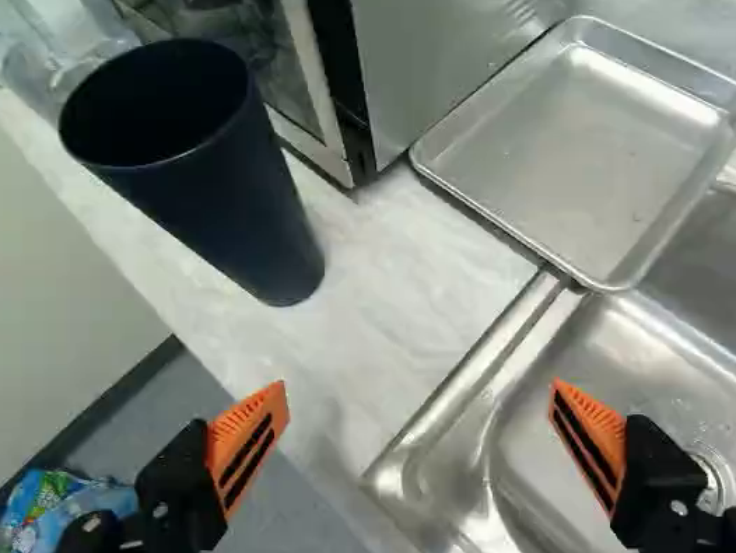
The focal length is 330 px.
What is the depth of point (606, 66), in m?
0.389
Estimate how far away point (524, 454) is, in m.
0.423
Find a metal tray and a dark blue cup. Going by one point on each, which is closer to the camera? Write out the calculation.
Metal tray: pixel (586, 146), depth ≈ 34.3 cm
Dark blue cup: pixel (221, 172), depth ≈ 15.2 cm
Comparison: 15.2 < 34.3
Closer to the camera: dark blue cup
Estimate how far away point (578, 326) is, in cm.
46.1
